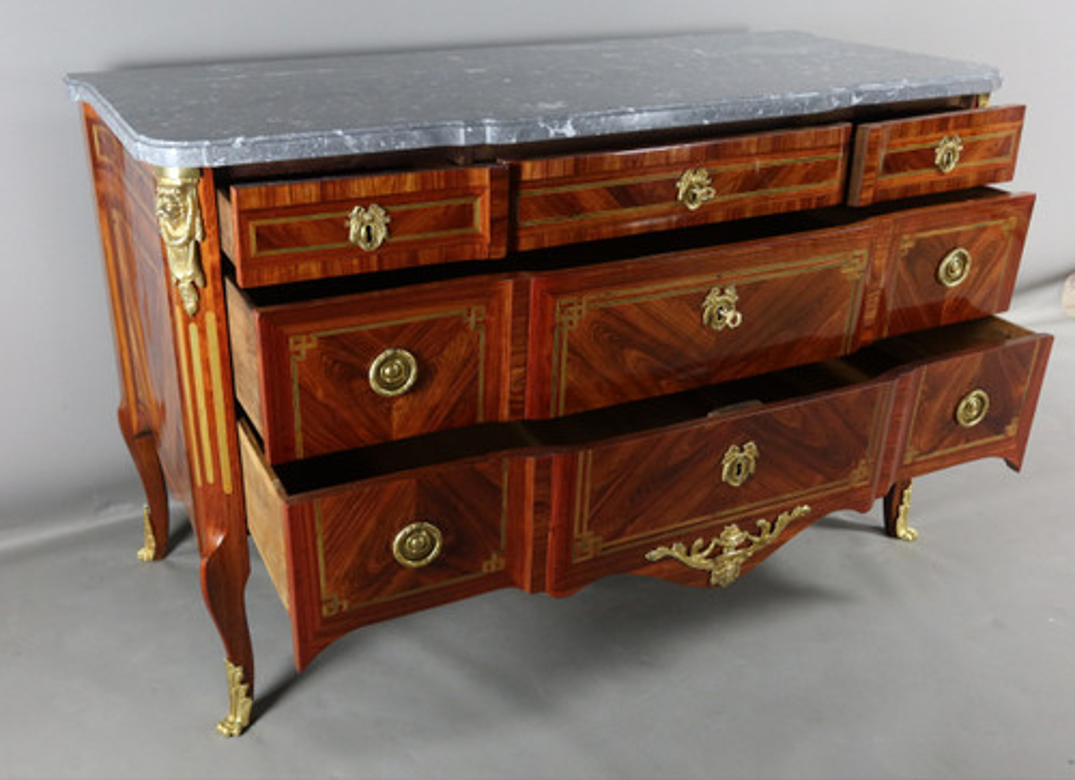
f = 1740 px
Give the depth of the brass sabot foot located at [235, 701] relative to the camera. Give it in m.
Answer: 2.511 m
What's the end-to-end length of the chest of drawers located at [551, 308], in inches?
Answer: 49.2 in
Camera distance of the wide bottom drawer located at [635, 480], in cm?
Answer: 245.9 cm
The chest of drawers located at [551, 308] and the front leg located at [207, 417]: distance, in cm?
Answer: 48.0 cm
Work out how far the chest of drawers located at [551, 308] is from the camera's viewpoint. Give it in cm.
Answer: 233.8 cm
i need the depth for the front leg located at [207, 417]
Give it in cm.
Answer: 229.0 cm
